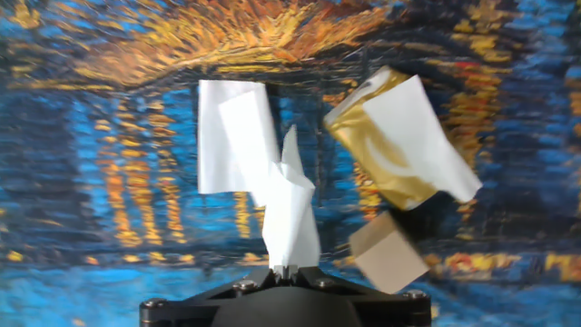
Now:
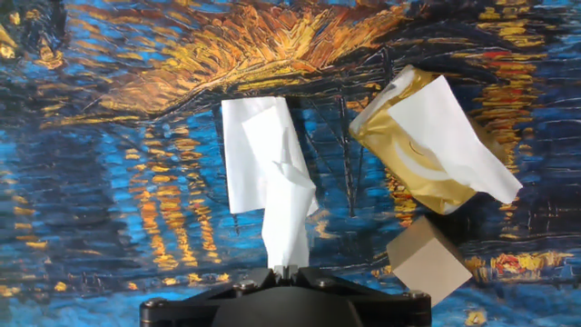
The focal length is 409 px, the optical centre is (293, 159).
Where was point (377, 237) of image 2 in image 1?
[340, 228]
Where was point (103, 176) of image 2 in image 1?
[71, 145]
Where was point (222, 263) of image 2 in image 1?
[187, 244]
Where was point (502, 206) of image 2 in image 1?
[460, 208]
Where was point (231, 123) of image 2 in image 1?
[207, 104]
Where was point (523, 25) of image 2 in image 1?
[493, 41]
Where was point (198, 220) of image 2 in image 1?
[165, 198]
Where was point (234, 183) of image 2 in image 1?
[206, 164]
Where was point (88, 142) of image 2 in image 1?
[58, 108]
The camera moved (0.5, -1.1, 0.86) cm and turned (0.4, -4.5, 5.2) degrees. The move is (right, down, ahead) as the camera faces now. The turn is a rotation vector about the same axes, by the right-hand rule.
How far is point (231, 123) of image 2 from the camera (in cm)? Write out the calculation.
In image 1: (207, 104)
Lens distortion: small
Without the rotation = (207, 104) rotated by (-0.4, 4.5, -5.2) degrees = (236, 114)
Disparity in y = 114 − 123 = -9 px, too small to triangulate
Depth ≈ 46.0 cm
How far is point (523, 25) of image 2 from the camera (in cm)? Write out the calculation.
In image 1: (493, 41)
Lens distortion: small
Without the rotation = (493, 41) rotated by (-0.4, 4.5, -5.2) degrees = (522, 19)
Disparity in y = 19 − 25 = -6 px, too small to triangulate
Depth ≈ 40.4 cm
